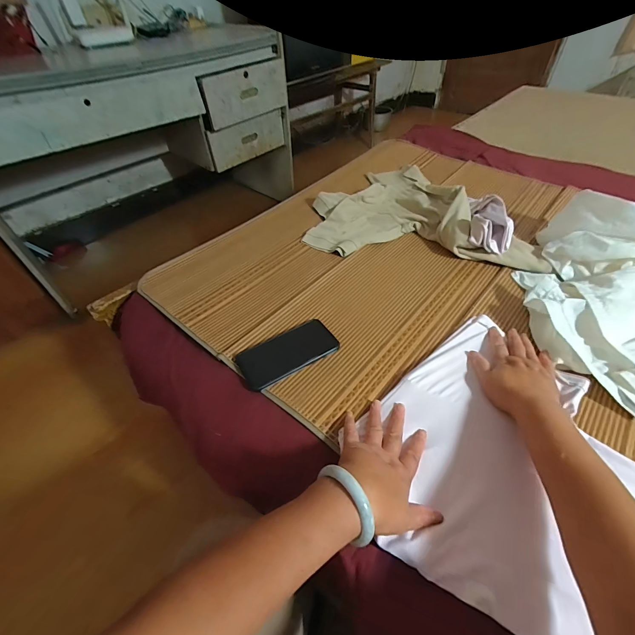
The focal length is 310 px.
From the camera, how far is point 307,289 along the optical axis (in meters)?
0.625

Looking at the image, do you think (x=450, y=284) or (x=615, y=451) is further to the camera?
(x=450, y=284)

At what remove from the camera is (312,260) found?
68.8 cm

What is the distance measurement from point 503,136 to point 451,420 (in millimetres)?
1432

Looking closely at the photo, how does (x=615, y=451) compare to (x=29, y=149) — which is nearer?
(x=615, y=451)

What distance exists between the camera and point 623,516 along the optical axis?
0.875 feet

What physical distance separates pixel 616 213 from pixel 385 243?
423 mm

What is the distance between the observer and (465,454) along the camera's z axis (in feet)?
1.333

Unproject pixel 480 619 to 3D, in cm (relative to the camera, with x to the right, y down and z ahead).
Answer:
(15.8, 29.2, 30.3)

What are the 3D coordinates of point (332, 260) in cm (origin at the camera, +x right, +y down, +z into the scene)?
(3.3, -12.4, 68.4)

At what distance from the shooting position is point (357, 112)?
2293 millimetres

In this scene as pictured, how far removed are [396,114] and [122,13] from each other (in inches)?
74.22

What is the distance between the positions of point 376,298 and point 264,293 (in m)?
0.220

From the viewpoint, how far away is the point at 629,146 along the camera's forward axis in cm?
121.2

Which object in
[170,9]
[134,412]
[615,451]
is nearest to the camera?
[615,451]

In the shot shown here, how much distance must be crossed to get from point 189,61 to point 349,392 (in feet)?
3.674

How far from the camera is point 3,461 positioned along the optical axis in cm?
90.2

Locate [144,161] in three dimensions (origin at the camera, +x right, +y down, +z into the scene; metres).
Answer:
(-0.757, -0.683, 1.377)

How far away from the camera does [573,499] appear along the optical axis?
11.70 inches

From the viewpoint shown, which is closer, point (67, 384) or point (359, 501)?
point (359, 501)

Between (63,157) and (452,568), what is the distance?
4.578 feet

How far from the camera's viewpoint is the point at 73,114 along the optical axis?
2.755 ft

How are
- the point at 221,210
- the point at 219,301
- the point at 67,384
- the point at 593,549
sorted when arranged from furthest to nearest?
the point at 221,210 > the point at 67,384 > the point at 219,301 > the point at 593,549
